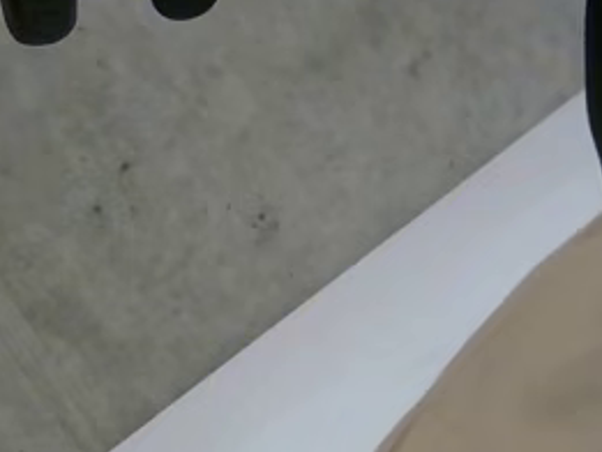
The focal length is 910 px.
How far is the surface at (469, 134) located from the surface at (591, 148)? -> 16.3 centimeters
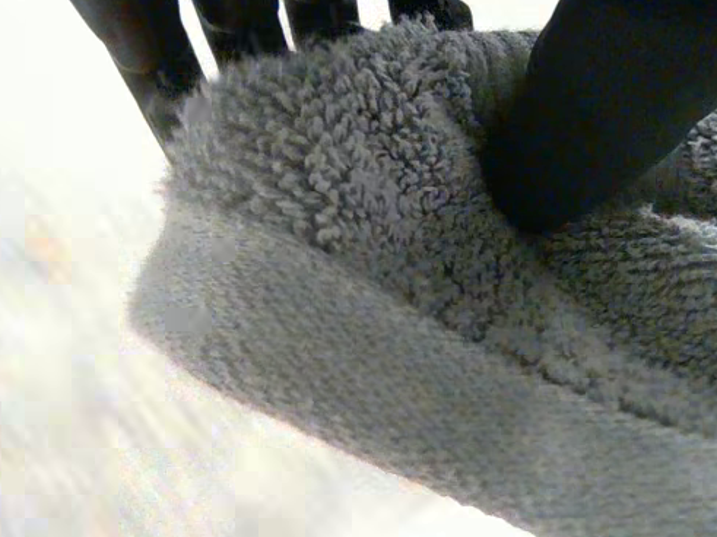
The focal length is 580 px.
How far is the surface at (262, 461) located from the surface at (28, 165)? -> 34.9 centimeters
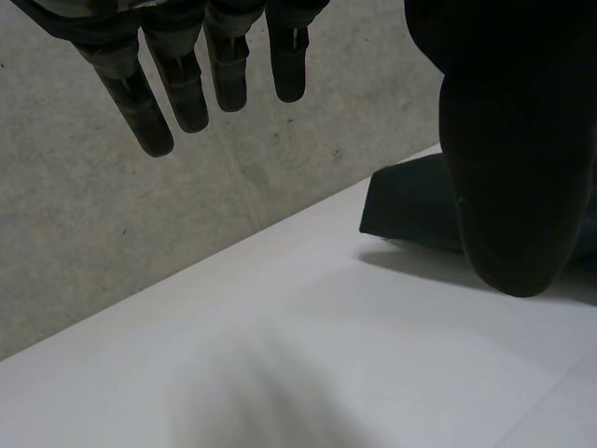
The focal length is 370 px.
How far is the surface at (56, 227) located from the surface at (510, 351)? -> 59.7 centimeters
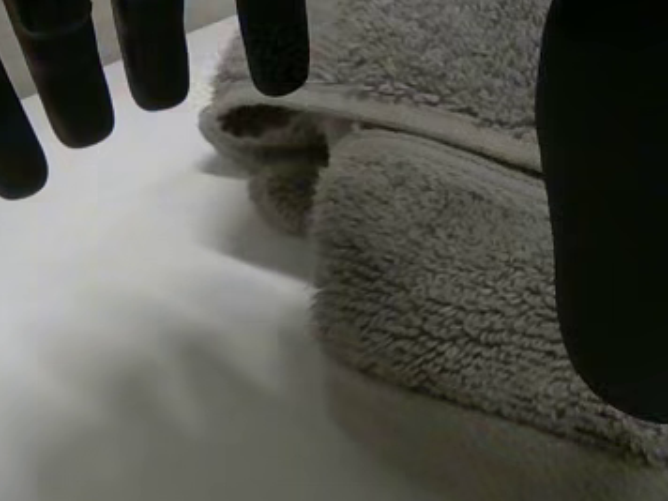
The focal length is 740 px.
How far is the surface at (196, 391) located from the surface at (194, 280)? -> 6.1 centimeters
